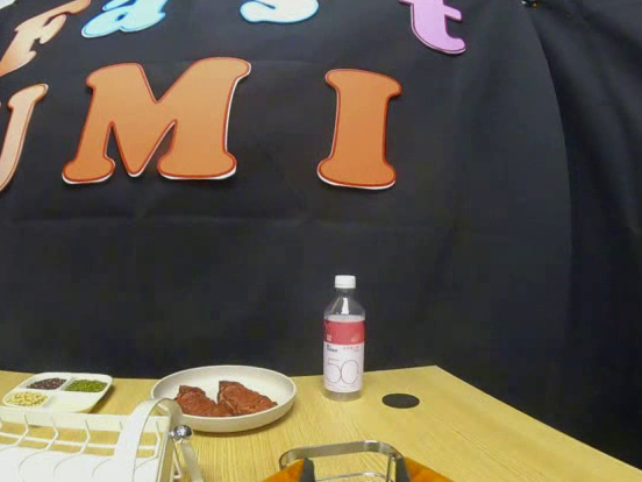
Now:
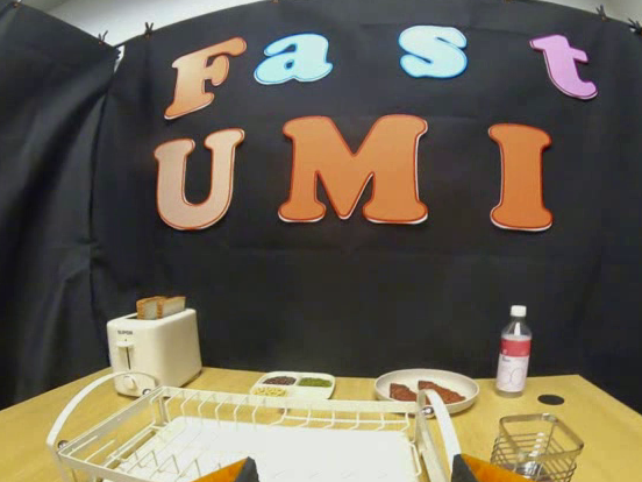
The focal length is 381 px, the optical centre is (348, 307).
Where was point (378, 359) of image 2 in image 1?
[176, 353]
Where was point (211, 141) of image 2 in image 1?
[14, 100]
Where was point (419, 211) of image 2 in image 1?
[225, 164]
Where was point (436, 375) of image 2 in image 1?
[242, 373]
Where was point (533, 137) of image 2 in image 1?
[379, 85]
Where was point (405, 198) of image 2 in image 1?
[210, 149]
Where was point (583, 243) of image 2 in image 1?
[434, 206]
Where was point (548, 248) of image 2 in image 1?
[390, 211]
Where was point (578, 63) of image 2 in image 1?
[450, 20]
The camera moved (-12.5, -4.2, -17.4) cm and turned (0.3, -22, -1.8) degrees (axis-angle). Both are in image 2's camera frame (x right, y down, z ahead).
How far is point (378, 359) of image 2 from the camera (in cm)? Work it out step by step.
Same point in image 1: (176, 353)
Lens distortion: too large to triangulate
Depth ≈ 86.7 cm
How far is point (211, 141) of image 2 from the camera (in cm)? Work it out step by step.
Same point in image 1: (14, 100)
Lens distortion: too large to triangulate
Depth ≈ 87.1 cm
